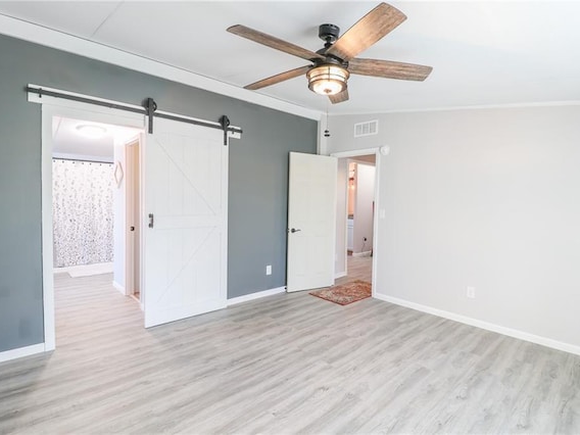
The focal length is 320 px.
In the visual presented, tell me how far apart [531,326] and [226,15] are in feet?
13.1

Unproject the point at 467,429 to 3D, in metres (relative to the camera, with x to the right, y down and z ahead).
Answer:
(1.11, 1.32, 1.98)

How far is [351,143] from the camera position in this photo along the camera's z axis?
4.80m

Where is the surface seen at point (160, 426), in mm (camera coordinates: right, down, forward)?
(-784, 1274, 2019)

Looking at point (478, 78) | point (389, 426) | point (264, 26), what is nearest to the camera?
point (389, 426)

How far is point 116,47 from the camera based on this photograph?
9.98ft

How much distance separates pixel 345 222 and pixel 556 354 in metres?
3.47

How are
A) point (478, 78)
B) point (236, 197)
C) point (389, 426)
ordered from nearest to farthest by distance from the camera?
point (389, 426)
point (478, 78)
point (236, 197)

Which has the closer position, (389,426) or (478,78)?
(389,426)

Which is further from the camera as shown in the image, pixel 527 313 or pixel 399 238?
pixel 399 238

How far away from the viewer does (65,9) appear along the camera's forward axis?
2.45 m

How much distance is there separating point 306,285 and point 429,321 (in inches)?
70.7

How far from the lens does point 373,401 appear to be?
226 cm

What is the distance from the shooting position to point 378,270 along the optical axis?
4.52 metres

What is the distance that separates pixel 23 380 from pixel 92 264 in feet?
13.7

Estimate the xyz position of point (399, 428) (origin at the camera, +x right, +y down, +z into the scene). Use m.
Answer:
(0.69, 1.32, 2.00)

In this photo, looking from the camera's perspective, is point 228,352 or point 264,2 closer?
point 264,2

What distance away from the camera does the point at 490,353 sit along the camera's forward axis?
9.67 feet

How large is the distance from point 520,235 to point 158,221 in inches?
149

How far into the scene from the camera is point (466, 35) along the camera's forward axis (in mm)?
2151

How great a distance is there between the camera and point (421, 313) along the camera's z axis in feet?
13.0

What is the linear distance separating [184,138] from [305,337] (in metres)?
2.49

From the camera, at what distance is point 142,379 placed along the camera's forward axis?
253 centimetres
